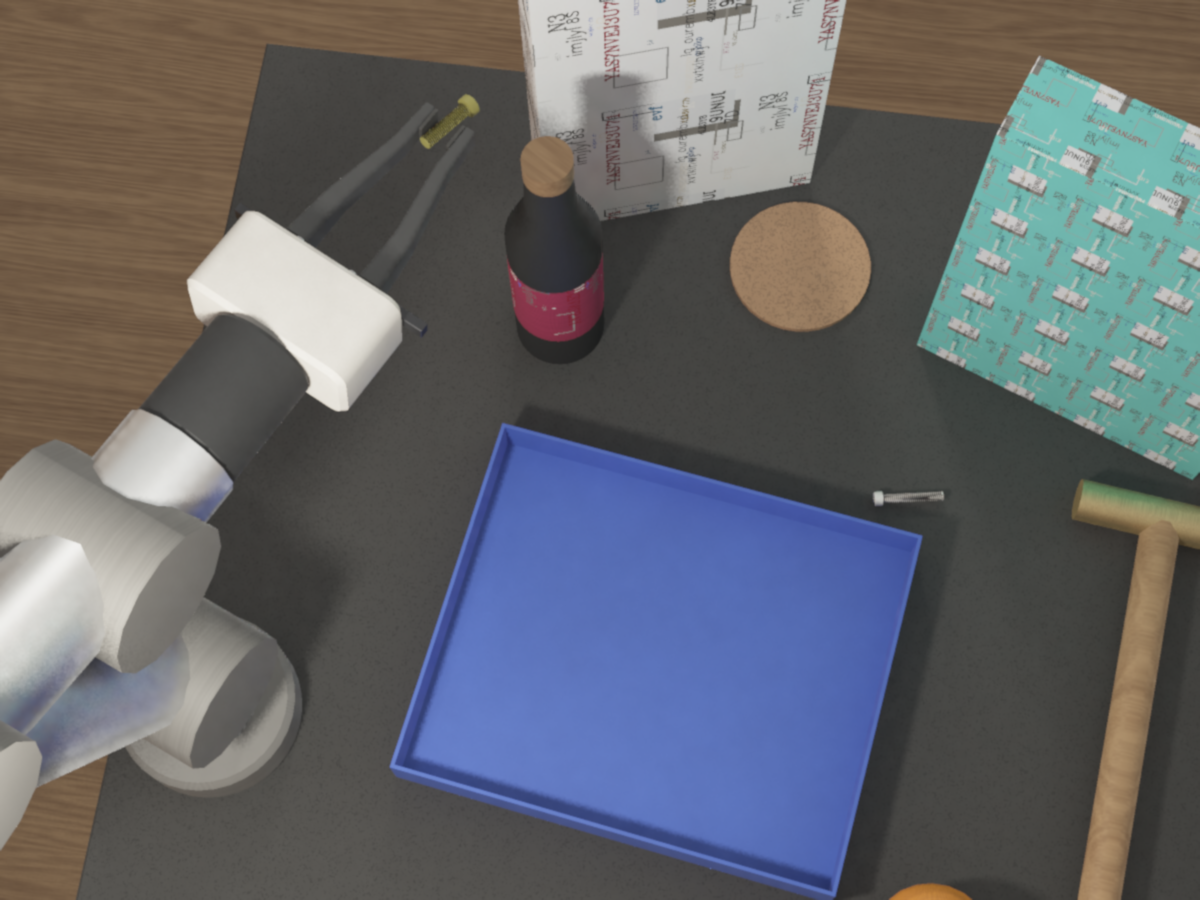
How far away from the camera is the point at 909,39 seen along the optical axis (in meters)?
2.103

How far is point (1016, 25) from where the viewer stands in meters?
2.108

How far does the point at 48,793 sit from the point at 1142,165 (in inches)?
50.51

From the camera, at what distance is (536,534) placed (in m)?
1.212

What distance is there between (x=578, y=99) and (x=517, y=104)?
20.0 cm

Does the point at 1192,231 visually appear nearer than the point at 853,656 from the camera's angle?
Yes

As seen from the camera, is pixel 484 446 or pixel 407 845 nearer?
pixel 407 845

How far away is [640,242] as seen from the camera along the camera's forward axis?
1.286 m

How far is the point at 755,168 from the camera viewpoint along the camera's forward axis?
1.263m

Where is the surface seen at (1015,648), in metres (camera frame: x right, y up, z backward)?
(0.266, -0.127, -1.185)

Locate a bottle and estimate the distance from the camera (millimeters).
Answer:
(555, 258), 1113 millimeters

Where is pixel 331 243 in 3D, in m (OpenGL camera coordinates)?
(-0.187, 0.143, -1.288)

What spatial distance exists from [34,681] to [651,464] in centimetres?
46.6

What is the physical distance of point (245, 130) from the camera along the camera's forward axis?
2075 mm

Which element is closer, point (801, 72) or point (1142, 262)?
point (1142, 262)

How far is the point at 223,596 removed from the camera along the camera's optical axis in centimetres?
120.3

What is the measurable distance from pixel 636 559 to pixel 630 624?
4.4 cm

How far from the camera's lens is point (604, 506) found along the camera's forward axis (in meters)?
1.218

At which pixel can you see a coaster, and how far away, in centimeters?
[800,266], 127.3 centimeters
